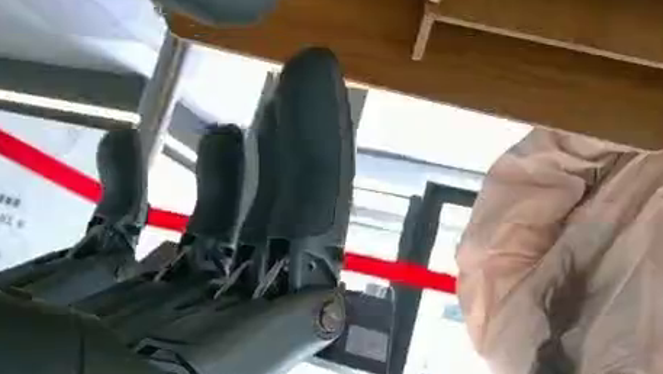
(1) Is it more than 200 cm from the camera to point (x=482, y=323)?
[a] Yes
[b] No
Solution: b
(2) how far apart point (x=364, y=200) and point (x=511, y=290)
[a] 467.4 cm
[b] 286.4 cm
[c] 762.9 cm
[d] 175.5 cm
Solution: b
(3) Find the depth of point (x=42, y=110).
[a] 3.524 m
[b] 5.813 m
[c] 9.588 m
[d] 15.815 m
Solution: a
